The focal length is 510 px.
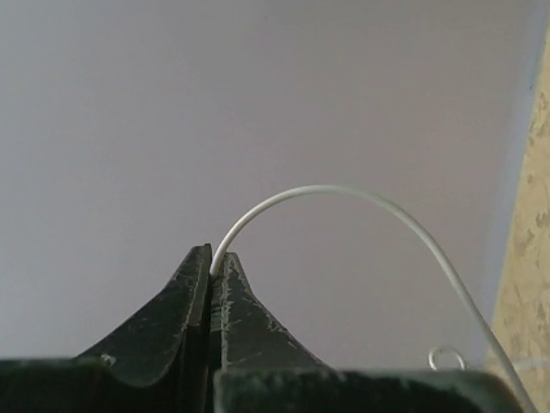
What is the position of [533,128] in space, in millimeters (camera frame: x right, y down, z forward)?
(370, -112, 738)

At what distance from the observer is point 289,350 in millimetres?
80

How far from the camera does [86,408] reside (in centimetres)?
3.4

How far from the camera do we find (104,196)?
2.330 ft

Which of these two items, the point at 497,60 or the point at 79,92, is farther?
the point at 497,60

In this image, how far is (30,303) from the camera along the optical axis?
715 millimetres

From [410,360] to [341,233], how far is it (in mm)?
228

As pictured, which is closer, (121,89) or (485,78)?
(121,89)

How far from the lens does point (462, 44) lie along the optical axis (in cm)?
75.7

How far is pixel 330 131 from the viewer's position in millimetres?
756

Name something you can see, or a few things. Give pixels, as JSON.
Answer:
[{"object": "white cable", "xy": [338, 189]}]

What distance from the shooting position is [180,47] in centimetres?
70.2

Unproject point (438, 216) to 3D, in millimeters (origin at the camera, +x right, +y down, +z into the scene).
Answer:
(247, 15, 785)

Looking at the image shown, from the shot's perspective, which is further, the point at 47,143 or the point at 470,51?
the point at 470,51

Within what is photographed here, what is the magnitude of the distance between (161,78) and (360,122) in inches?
11.83

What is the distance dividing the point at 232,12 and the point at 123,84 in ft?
0.616

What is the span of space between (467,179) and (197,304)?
75.0cm

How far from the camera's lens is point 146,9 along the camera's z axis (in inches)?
27.07
